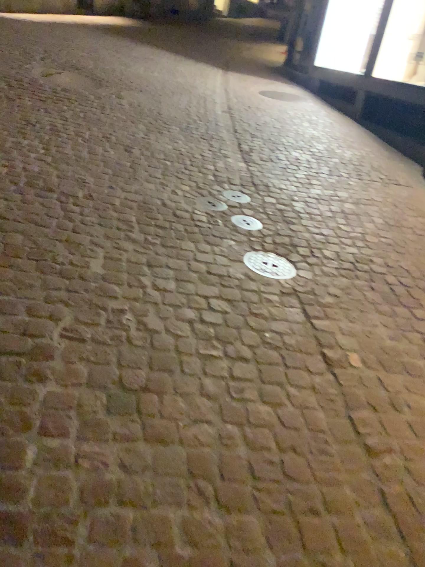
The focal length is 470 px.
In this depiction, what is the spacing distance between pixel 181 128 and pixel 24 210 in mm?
2385

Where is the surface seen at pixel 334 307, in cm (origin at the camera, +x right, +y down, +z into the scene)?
(61, 15, 235)

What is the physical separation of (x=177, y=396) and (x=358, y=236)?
6.66 feet

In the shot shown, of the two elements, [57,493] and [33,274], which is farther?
[33,274]

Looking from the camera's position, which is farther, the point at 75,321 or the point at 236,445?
the point at 75,321

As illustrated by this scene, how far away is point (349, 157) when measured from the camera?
4973 mm

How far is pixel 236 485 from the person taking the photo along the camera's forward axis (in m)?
1.39

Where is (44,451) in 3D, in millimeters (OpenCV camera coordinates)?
(-478, 498, 1339)

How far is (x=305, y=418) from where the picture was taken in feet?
5.48

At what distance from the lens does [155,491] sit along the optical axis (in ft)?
4.30

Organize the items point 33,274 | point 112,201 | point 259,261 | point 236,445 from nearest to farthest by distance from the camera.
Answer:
point 236,445 → point 33,274 → point 259,261 → point 112,201

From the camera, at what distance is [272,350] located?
6.44 feet

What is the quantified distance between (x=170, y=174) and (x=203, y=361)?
1931mm

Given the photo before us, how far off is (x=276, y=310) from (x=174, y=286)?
50 cm

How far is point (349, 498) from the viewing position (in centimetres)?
143

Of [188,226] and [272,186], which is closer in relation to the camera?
[188,226]

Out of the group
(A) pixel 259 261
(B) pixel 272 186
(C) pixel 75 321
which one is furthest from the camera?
(B) pixel 272 186

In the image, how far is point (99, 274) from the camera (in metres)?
2.14

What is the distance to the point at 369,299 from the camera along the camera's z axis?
8.21 ft

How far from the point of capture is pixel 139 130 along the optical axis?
4090 millimetres

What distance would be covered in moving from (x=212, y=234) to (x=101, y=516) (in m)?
1.80

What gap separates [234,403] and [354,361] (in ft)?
2.09

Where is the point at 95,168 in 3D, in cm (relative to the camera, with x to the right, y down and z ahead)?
(-78, -73, 315)
